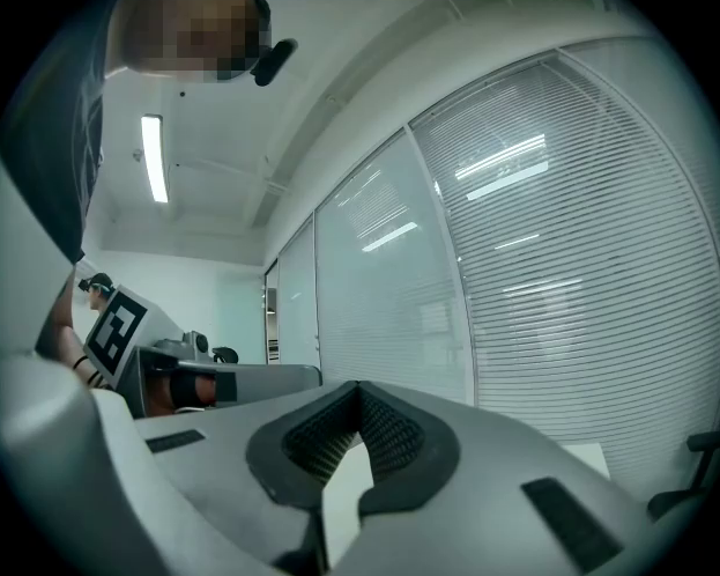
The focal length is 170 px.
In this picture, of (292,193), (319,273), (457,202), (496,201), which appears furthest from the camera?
(292,193)

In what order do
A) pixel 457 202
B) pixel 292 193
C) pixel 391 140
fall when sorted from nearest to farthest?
pixel 457 202
pixel 391 140
pixel 292 193

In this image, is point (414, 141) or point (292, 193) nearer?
point (414, 141)

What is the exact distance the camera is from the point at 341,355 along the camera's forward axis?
1.08 metres

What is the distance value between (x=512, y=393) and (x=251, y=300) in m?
3.18

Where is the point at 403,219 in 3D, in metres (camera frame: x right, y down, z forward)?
(0.218, -0.343, 0.822)

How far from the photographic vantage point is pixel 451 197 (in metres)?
0.65

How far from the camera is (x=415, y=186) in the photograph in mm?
778

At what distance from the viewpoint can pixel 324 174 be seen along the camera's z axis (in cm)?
148.6

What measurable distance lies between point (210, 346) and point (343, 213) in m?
2.62

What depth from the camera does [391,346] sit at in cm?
81.5

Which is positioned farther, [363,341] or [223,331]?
[223,331]

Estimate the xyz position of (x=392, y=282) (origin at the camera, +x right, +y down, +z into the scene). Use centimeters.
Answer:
(15.8, -2.5, 84.6)

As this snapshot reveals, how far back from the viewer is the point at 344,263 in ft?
3.72

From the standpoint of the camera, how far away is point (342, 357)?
3.504 ft

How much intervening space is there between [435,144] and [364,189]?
0.51m

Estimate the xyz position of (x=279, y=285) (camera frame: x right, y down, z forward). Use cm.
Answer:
(-103.1, -3.7, 211.6)

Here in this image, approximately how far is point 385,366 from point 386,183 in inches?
39.61

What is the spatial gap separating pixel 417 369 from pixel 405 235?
2.037 feet

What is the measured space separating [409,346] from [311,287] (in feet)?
3.22

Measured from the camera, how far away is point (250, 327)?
2.49 m

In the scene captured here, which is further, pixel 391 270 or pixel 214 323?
pixel 214 323

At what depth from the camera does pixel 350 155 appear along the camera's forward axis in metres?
1.20
